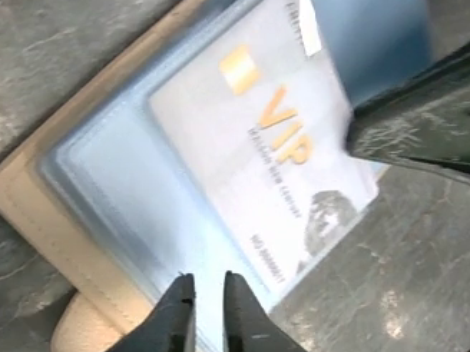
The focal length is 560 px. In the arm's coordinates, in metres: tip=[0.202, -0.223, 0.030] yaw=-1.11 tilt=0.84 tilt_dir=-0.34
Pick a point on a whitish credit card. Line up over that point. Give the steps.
Whitish credit card: at (252, 115)
Going straight down, the gripper lands at: (171, 272)
Gap right in the picture: about 0.025 m
Gap up in the picture: about 0.043 m
Picture right, in the arm's axes = (cos(yaw), sin(yaw)) = (cos(-1.11), sin(-1.11)) = (0.445, -0.896)
Picture up, in the arm's axes = (-sin(yaw), cos(yaw)) = (0.896, 0.445)
Move = gap right * picture right + gap up * picture up = 0.025 * (0.445, -0.896) + 0.043 * (0.896, 0.445) = (0.050, -0.003) m
Goal = tip + move = (0.202, -0.223) + (0.050, -0.003) = (0.252, -0.226) m
Length of the move = sqrt(0.050^2 + (-0.003)^2) = 0.050 m
Lined up before the move (within 0.02 m)? 0.050 >= 0.02, so no
